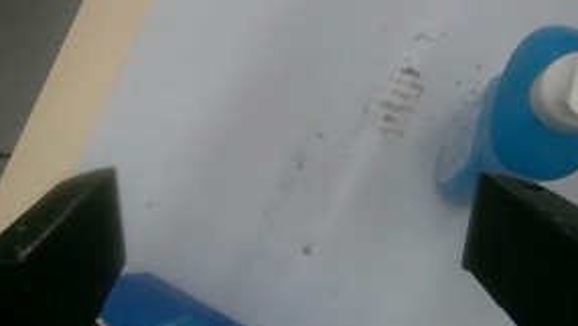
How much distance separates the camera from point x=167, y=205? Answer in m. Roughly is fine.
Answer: 0.41 metres
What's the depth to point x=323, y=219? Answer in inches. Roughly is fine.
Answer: 15 inches
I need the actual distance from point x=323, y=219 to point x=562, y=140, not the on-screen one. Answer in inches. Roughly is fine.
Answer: 8 inches
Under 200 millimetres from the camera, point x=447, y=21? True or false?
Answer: false
